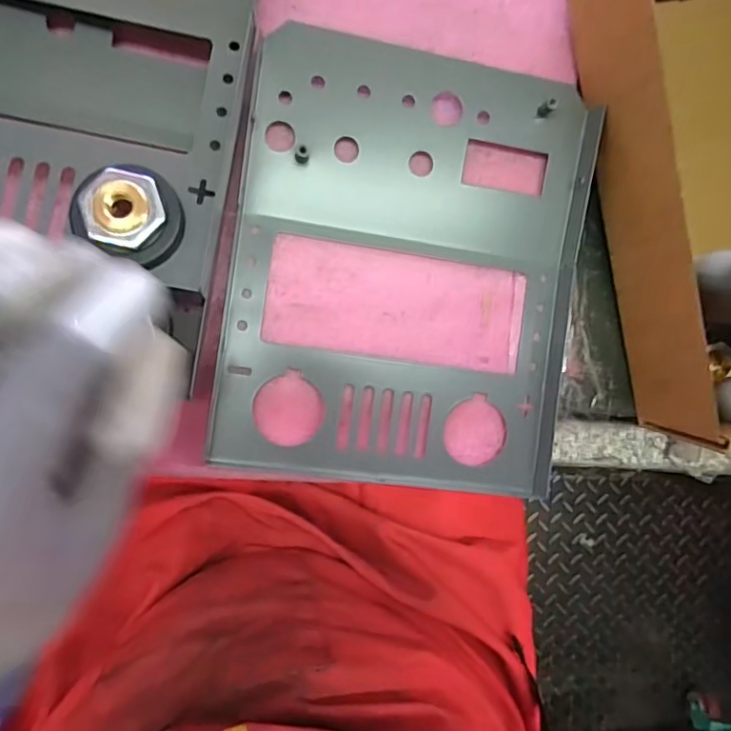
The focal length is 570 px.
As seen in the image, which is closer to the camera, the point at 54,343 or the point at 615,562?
the point at 54,343

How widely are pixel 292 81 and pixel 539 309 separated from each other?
0.494 feet

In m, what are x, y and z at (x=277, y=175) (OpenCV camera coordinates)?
(-0.038, -0.083, 0.249)

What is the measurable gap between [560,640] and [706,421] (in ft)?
3.328

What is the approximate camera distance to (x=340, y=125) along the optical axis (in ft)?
0.821

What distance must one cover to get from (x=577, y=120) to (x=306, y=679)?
322mm

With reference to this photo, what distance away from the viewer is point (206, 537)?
1.407ft

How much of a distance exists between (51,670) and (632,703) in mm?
1118

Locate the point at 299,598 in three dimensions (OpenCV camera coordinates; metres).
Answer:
(-0.044, 0.153, 0.377)

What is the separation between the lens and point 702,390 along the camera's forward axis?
234 mm

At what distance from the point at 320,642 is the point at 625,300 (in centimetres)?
25.9

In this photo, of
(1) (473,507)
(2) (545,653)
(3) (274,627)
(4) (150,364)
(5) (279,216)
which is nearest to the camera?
(4) (150,364)

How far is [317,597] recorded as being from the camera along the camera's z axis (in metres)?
0.378

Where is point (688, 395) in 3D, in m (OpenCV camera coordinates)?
(0.137, 0.013, 0.242)

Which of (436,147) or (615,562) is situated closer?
(436,147)

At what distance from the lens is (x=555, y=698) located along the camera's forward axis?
1078mm

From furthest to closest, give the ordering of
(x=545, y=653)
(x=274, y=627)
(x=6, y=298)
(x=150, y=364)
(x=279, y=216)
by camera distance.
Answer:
1. (x=545, y=653)
2. (x=274, y=627)
3. (x=279, y=216)
4. (x=150, y=364)
5. (x=6, y=298)

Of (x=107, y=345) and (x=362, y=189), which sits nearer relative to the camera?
(x=107, y=345)

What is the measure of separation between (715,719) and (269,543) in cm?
107.7

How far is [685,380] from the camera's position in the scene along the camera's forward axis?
9.50 inches

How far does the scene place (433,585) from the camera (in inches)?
16.19

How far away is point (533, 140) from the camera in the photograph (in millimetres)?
265

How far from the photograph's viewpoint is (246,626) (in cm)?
35.5
